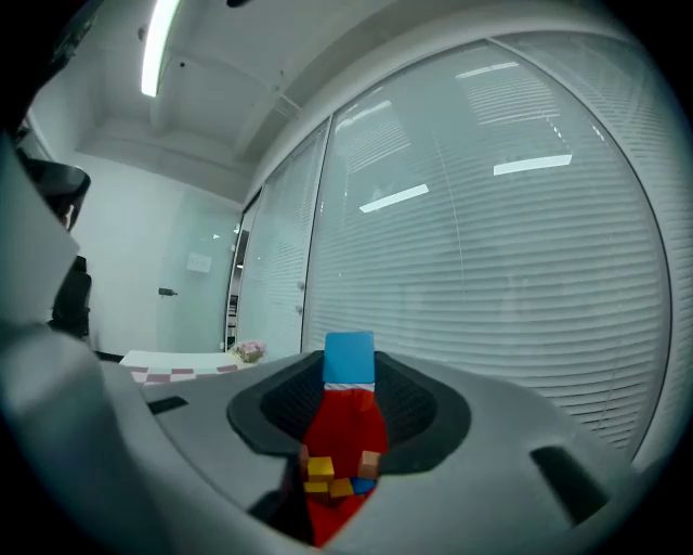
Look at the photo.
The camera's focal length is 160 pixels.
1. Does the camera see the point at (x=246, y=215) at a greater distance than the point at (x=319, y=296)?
Yes.
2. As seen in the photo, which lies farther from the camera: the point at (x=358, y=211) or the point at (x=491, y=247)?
point at (x=358, y=211)
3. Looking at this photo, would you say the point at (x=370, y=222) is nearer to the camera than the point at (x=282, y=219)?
Yes.
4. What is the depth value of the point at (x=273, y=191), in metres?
1.330
